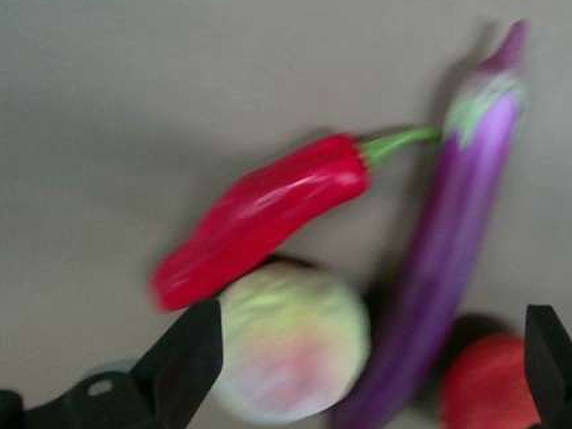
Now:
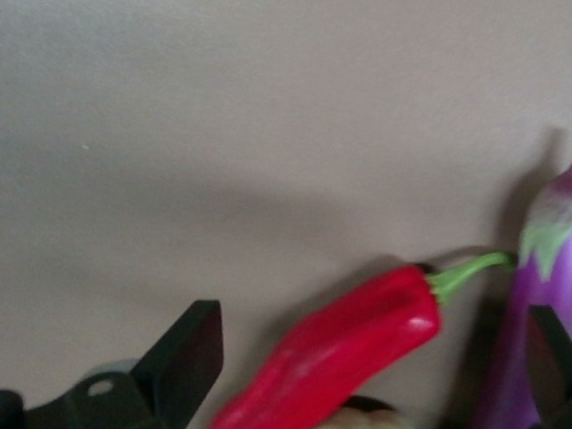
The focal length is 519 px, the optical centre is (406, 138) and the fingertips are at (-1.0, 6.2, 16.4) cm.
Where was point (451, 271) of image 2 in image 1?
[380, 140]
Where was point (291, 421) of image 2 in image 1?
[227, 263]
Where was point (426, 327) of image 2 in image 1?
[355, 183]
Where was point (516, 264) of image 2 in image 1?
[441, 137]
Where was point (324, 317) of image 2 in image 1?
[262, 173]
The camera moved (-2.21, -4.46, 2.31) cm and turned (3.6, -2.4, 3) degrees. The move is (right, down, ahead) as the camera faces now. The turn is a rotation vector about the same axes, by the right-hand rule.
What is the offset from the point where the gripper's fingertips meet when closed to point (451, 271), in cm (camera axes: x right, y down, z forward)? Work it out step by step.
Same point in image 1: (380, 140)
Lens distortion: small
Without the rotation = (380, 140) rotated by (-3.6, 2.4, -3) degrees = (403, 173)
Parallax in y = 173 - 271 = -98 px
Pixels from centre = 173 - 138 = 35 px
Depth = (focal length * move down - pixels from centre * move ahead) / parallax = (519 * (-4.46) - 35 * 2.31) / (-98) = (-2314.74 - 80.85) / (-98) = -2395.59 / (-98) = 24.4 cm
Right of the camera = (x - centre x) * depth / focal length = (451 - 406) * 24.4 / 519 = 2.1 cm
Down from the camera = (y - centre y) * depth / focal length = (271 - 138) * 24.4 / 519 = 6.3 cm
From the fingertips = (right, down, depth) - fingertips = (2.1, 6.3, 24.4) - (-1.0, 6.2, 16.4) = (3.1, 0.1, 8.0) cm
Is that point where the fingertips would close? no
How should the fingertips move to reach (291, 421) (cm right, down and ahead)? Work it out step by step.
Same point in image 1: (227, 263)
Lens distortion: small
Without the rotation = (227, 263) rotated by (-3.6, 2.4, -3) degrees = (256, 305)
Parallax in y = 305 - 421 = -116 px
Pixels from centre = 305 - 138 = 167 px
Depth = (focal length * move down - pixels from centre * move ahead) / parallax = (519 * (-4.46) - 167 * 2.31) / (-116) = (-2314.74 - 385.77) / (-116) = -2700.51 / (-116) = 23.3 cm
Right of the camera = (x - centre x) * depth / focal length = (291 - 406) * 23.3 / 519 = -5.2 cm
Down from the camera = (y - centre y) * depth / focal length = (421 - 138) * 23.3 / 519 = 12.7 cm
From the fingertips = (right, down, depth) - fingertips = (-5.2, 12.7, 23.3) - (-1.0, 6.2, 16.4) = (-4.2, 6.5, 6.9) cm
Is that point where the fingertips would close? no
